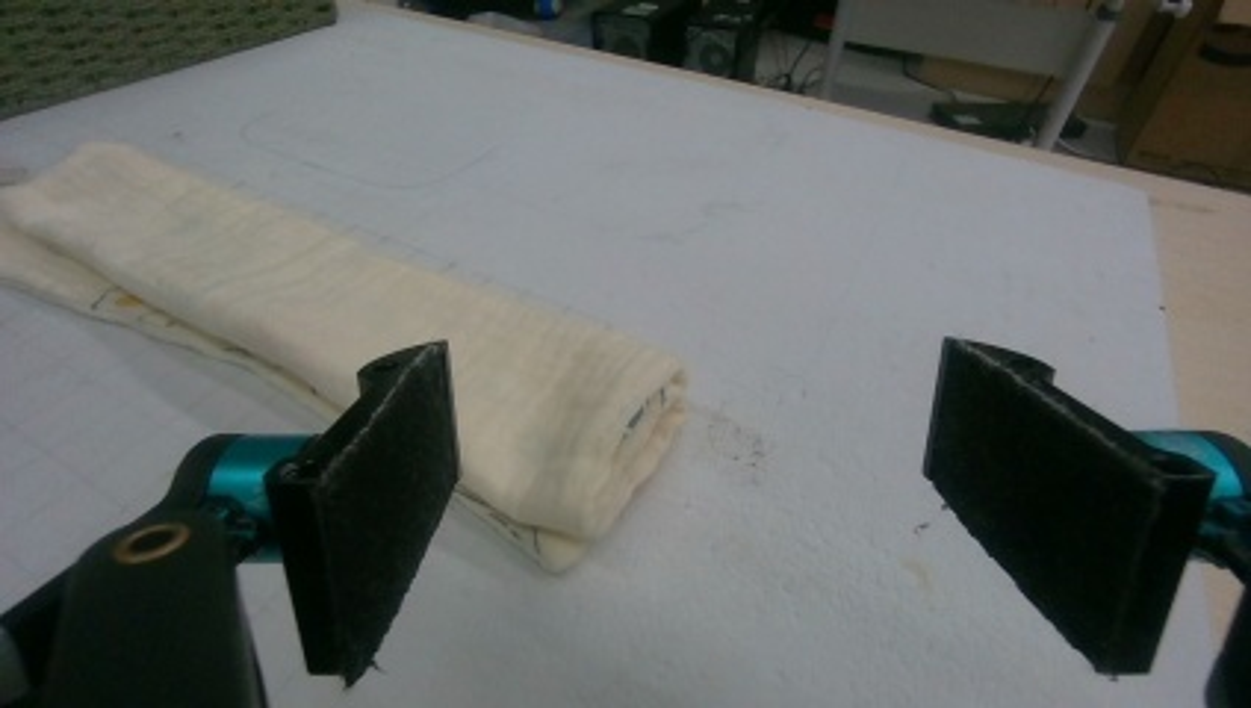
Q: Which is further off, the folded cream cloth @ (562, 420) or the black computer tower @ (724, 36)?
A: the black computer tower
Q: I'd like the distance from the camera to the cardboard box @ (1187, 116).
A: 175 centimeters
